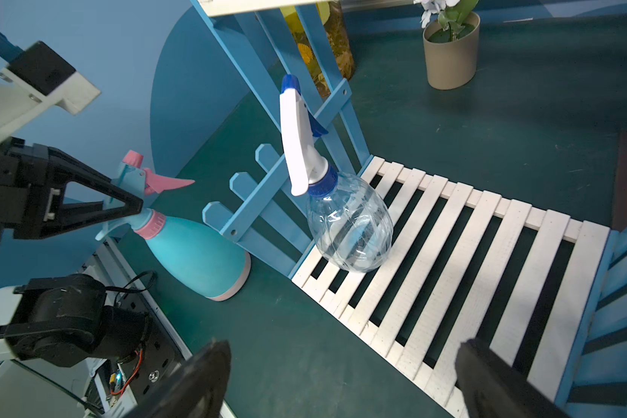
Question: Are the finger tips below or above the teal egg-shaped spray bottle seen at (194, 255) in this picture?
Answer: below

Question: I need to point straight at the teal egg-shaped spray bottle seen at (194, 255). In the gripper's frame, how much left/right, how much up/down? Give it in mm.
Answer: left 188, then down 98

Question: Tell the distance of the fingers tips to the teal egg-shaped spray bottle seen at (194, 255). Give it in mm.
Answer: 301

